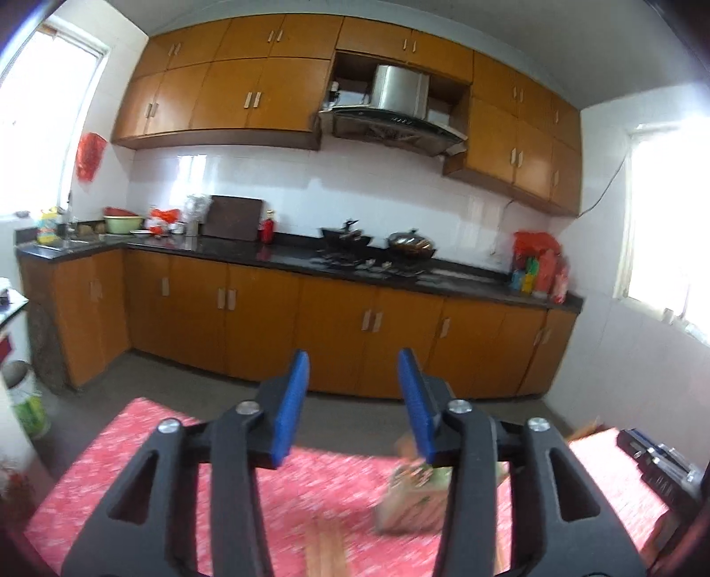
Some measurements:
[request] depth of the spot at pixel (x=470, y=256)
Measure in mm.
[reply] 1921 mm
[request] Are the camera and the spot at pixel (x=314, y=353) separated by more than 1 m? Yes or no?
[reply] yes
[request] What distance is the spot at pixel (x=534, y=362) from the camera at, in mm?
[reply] 1542 mm
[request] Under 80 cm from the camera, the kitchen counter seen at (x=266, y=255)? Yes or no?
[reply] no
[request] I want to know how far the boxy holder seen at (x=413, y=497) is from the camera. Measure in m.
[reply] 0.217 m
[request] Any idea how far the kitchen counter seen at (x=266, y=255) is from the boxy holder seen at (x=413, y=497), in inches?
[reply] 53.0 in
